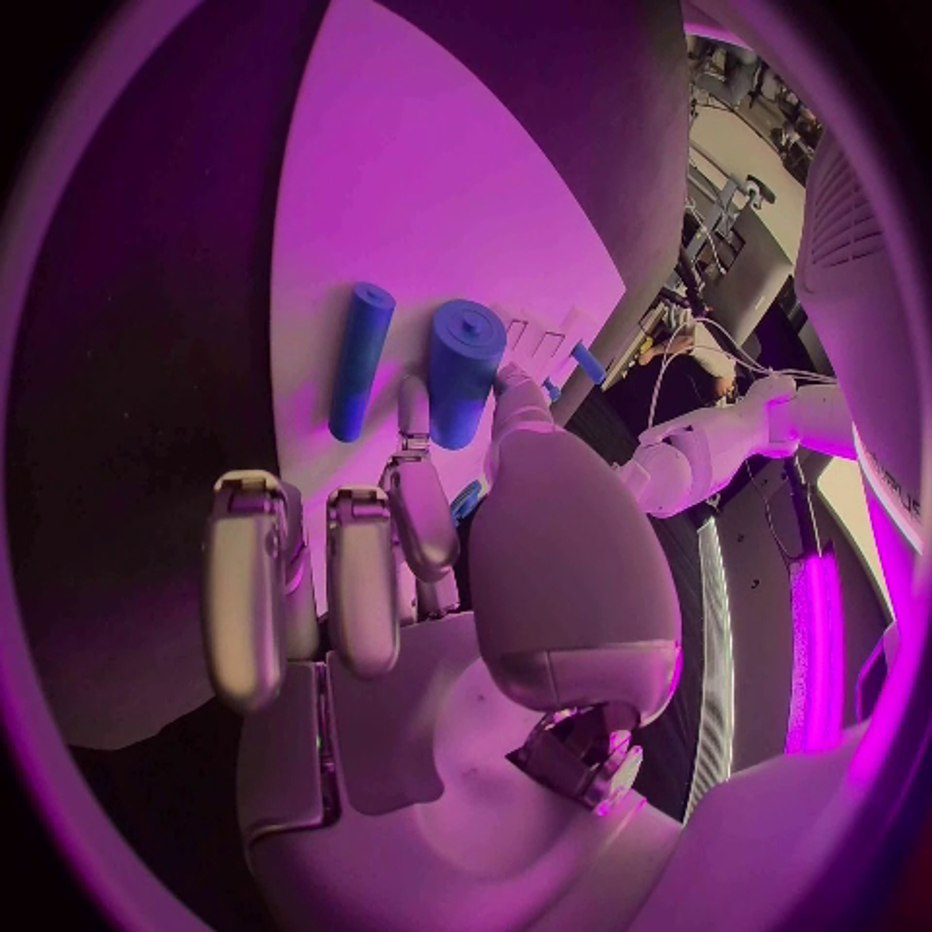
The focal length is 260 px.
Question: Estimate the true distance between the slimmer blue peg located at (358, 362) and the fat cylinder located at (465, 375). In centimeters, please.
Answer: 4.8 centimeters.

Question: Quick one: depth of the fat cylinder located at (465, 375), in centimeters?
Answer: 11.1 centimeters.

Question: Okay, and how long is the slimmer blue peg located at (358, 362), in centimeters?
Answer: 4.8 centimeters.

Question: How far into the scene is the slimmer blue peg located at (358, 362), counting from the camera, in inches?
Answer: 3.1 inches.

